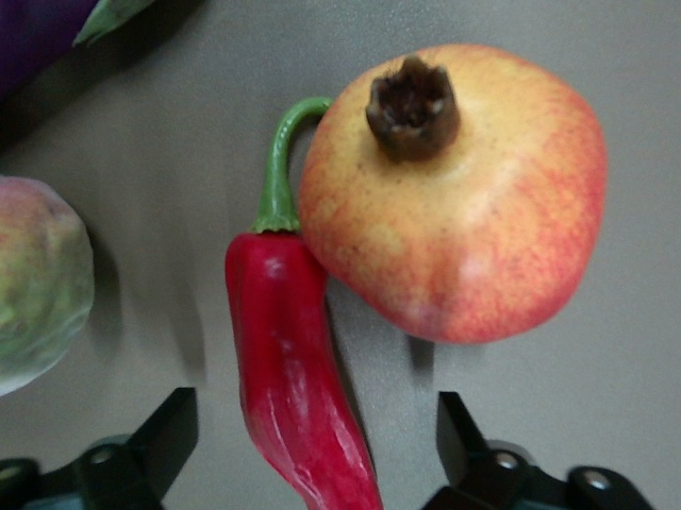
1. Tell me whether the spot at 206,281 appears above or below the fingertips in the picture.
above
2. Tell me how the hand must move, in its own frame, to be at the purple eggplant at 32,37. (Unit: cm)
8.0 cm left, 13.0 cm up, 3.3 cm back
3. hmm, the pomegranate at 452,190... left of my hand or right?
right
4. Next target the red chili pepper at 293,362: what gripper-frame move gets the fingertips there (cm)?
0.5 cm left, 3.5 cm up, 3.8 cm back
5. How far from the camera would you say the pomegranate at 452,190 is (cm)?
8.4 cm
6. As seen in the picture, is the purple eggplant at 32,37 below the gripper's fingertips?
no
